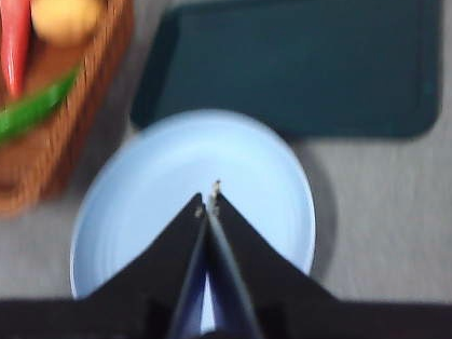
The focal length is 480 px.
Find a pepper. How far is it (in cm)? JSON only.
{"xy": [23, 114], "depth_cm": 49.4}
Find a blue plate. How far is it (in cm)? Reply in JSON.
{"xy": [135, 221], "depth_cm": 41.9}
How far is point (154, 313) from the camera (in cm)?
6.4
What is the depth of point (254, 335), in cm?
7.5
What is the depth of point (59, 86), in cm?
50.7
